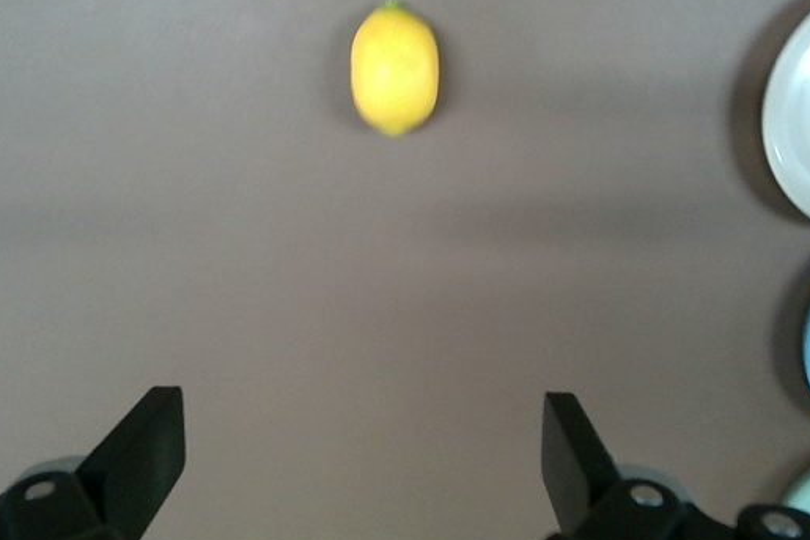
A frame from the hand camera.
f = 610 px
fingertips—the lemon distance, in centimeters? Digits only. 28.7
